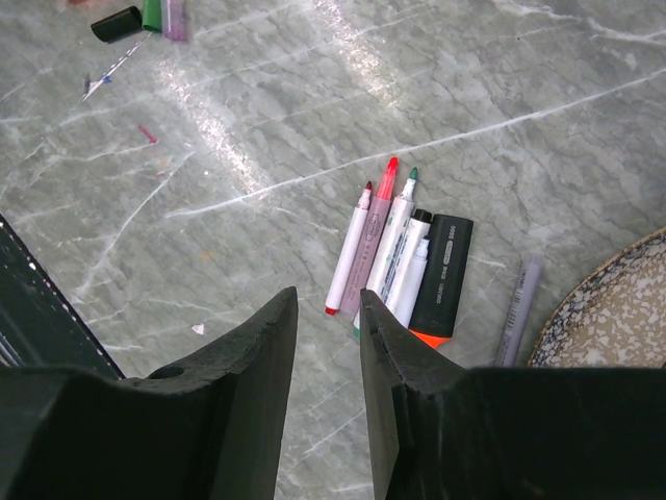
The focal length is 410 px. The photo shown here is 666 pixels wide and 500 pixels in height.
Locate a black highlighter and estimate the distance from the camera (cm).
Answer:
[441, 273], 24.5 cm

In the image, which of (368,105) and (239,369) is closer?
(239,369)

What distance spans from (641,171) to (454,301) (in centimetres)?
13.1

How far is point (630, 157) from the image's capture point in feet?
0.769

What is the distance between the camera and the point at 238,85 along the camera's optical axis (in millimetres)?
260

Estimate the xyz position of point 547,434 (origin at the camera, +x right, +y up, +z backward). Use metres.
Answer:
(0.016, -0.014, -0.030)

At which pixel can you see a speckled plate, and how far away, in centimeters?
(625, 313), 23.8 centimeters

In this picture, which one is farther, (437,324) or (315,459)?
(315,459)

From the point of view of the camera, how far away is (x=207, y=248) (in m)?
0.278

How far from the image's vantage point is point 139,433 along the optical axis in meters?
0.043

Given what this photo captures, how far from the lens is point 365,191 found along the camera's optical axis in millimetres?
252

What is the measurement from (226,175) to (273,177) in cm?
3.2

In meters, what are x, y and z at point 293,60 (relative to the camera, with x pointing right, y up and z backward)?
(-0.029, 0.116, -0.253)

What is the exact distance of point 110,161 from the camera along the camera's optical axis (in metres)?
0.279

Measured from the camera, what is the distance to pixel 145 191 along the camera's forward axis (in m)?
0.278

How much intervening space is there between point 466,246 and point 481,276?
0.026 metres

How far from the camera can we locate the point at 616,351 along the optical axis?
24.2 centimetres

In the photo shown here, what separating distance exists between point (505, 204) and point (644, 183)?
0.079 metres

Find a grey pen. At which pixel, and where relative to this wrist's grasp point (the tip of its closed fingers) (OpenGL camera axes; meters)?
(518, 307), offset (0.112, -0.018, -0.096)

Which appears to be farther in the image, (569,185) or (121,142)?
(121,142)
